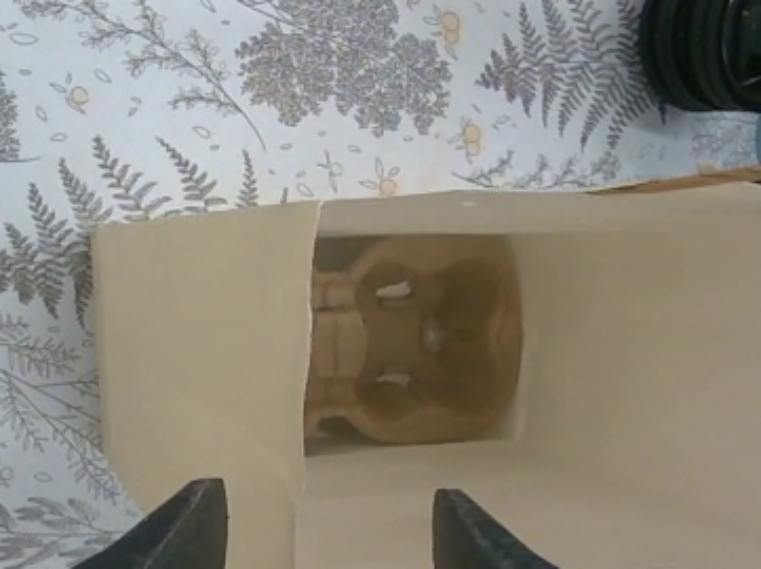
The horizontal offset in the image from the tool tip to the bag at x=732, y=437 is 14.9 cm right.
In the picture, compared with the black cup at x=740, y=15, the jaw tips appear lower.
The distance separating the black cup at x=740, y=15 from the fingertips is 43.7 cm.
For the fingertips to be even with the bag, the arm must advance 10.5 cm.
